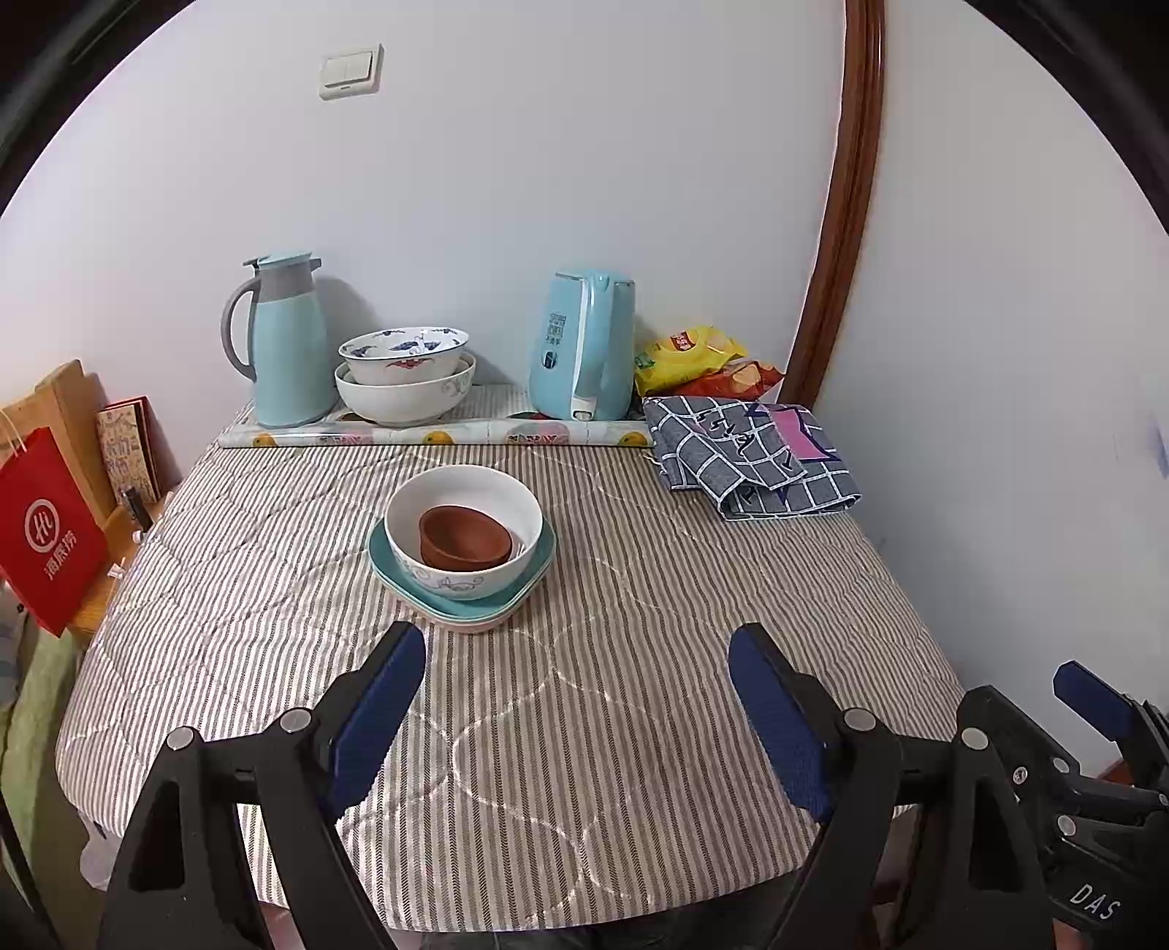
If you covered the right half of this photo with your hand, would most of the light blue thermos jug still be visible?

Yes

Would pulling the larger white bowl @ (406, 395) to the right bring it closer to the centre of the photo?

Yes

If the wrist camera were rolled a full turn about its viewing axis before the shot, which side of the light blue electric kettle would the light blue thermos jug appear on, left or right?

Left

